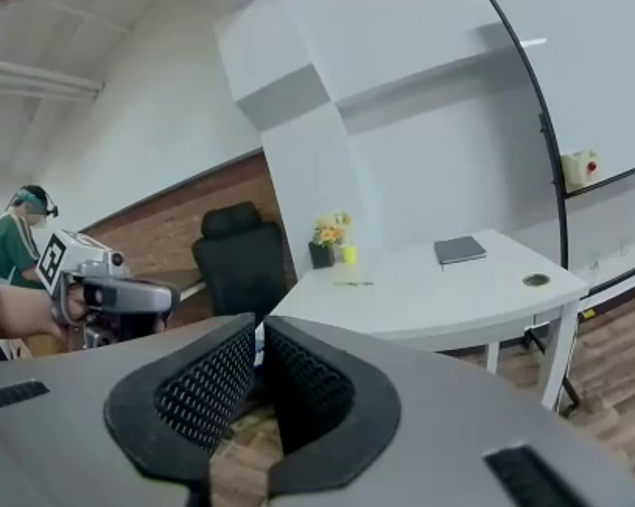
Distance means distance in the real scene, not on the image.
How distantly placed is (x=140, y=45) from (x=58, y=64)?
815mm

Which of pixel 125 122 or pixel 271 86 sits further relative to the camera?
pixel 125 122

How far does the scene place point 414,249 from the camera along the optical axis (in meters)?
0.861

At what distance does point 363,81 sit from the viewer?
717 millimetres

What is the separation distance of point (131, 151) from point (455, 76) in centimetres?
179.1

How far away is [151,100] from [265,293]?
4.247 feet

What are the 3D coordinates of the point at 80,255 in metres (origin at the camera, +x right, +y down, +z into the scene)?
(-0.258, 0.018, 0.183)

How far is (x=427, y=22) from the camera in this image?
1.933 ft

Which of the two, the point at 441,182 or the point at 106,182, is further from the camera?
the point at 106,182

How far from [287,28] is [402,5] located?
1.515 ft

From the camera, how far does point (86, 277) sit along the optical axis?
0.181m

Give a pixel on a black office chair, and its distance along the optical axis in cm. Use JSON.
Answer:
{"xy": [240, 252], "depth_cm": 103.0}

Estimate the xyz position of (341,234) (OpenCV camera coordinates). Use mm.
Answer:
(85, -66, 837)

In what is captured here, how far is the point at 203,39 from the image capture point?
789 millimetres

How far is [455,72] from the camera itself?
2.331ft

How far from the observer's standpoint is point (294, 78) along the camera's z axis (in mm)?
659

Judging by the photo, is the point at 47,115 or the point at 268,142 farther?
the point at 47,115

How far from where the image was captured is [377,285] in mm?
676
